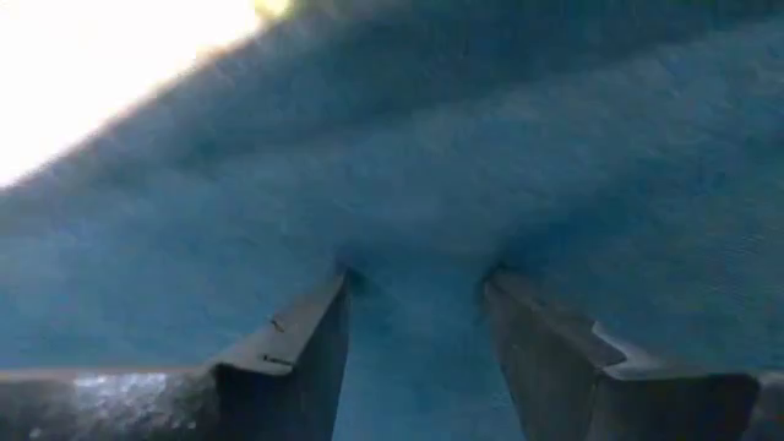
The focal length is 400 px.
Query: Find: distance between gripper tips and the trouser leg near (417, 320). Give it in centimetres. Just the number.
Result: 1.3
